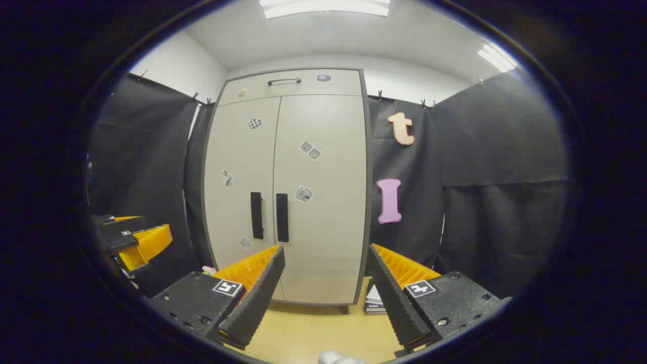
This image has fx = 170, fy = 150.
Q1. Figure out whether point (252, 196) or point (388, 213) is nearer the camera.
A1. point (252, 196)

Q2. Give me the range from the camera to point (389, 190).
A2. 103 cm

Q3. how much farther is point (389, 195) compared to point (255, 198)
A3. 56 cm

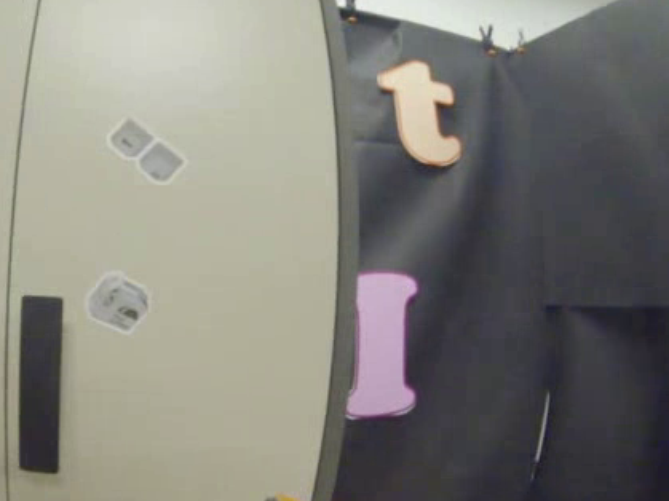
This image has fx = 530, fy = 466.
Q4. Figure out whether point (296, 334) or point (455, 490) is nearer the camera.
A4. point (296, 334)

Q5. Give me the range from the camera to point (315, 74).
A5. 46 cm

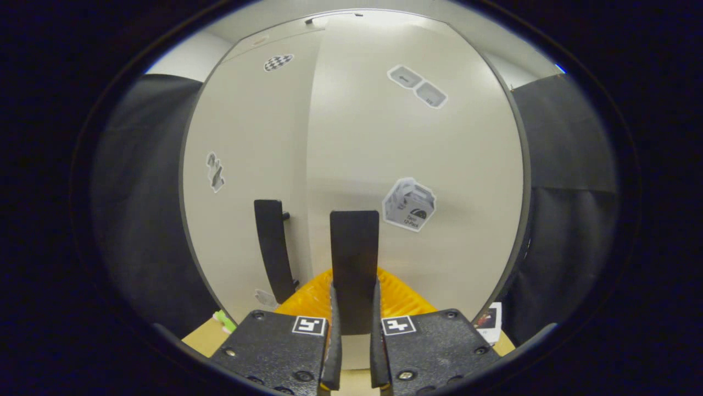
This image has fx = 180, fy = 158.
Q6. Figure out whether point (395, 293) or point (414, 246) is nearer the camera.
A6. point (395, 293)

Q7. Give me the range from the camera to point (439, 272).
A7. 18 cm

